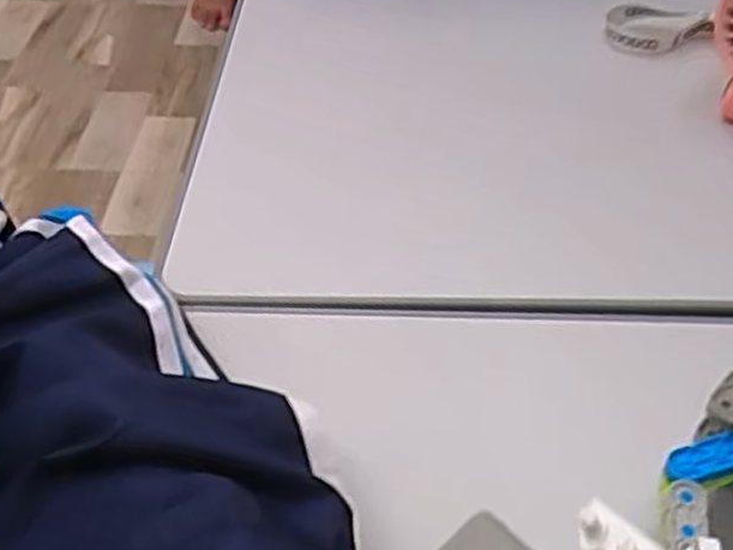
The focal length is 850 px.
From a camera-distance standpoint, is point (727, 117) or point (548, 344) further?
point (727, 117)

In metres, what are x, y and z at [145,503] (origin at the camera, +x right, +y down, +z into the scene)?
(-0.070, 0.074, 0.273)

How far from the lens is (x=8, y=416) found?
30.5 cm

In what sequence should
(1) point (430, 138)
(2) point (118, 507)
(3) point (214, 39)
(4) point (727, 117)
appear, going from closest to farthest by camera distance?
(2) point (118, 507) < (4) point (727, 117) < (1) point (430, 138) < (3) point (214, 39)

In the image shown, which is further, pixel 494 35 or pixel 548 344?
pixel 494 35

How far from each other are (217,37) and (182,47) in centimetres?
8.2

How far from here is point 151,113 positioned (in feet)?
5.43

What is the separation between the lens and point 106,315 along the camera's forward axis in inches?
13.92

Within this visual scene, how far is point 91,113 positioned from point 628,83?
1.32 m

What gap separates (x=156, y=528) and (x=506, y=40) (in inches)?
20.62

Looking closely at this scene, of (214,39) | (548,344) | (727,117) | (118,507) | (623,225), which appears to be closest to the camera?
(118,507)

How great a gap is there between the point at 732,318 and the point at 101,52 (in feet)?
5.26

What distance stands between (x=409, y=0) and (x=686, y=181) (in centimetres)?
26.4

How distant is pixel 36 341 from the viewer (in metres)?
0.33

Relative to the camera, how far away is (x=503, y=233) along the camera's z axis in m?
0.73

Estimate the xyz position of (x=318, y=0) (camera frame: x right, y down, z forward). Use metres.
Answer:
(-0.039, -0.231, 0.738)

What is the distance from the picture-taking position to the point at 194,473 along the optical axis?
0.945ft

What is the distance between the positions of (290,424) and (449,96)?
1.528 feet

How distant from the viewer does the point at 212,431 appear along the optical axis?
304mm

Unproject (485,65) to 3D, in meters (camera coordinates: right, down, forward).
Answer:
(0.098, -0.169, 0.699)

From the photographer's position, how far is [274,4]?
76.1 cm

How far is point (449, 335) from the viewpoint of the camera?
1.396 ft

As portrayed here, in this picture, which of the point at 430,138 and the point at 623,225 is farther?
the point at 430,138
